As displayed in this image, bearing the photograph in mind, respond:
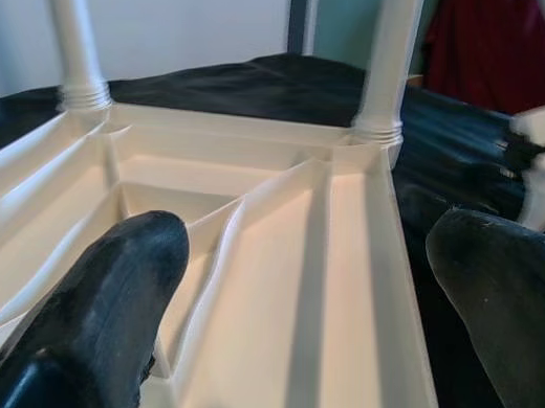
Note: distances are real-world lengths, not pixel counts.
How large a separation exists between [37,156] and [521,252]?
0.379 metres

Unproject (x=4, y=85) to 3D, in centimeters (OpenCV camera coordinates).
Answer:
(-37.3, -16.6, 58.7)

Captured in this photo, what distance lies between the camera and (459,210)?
0.093 meters

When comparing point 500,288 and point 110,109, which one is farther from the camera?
point 110,109

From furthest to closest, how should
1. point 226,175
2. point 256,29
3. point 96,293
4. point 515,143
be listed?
point 256,29, point 226,175, point 515,143, point 96,293

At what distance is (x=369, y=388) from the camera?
0.193m

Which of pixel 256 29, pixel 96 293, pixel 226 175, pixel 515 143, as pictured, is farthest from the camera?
pixel 256 29

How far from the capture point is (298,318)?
23.1 cm

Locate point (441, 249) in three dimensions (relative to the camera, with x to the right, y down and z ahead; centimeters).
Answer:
(3.9, 1.0, 9.8)

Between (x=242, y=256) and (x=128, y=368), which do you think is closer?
(x=128, y=368)

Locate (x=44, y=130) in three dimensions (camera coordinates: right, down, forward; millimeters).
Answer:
(-204, -66, 379)

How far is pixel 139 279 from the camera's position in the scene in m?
0.075

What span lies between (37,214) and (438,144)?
0.425 m

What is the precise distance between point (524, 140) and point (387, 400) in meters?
0.188

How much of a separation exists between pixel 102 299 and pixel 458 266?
7.0 centimetres

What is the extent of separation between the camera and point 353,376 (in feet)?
0.653

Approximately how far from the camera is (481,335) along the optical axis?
0.087 m

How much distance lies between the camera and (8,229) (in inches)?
10.87

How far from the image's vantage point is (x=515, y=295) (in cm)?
7.4

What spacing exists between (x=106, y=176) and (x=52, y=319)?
1.051 feet

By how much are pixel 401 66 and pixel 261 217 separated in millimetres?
194

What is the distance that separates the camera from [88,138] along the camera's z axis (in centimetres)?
38.6

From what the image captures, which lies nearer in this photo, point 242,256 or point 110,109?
point 242,256
